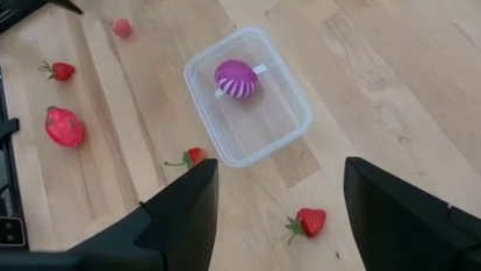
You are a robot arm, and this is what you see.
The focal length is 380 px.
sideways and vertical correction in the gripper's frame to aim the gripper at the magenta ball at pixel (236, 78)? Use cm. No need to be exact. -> Aligning the claw with the magenta ball at pixel (236, 78) in the gripper frame takes 2 cm to the left and 8 cm down.
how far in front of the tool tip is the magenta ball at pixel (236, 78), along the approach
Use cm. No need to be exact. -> Only counting the approach direction, the magenta ball at pixel (236, 78) is forward of the fingertip plane by 37 cm.
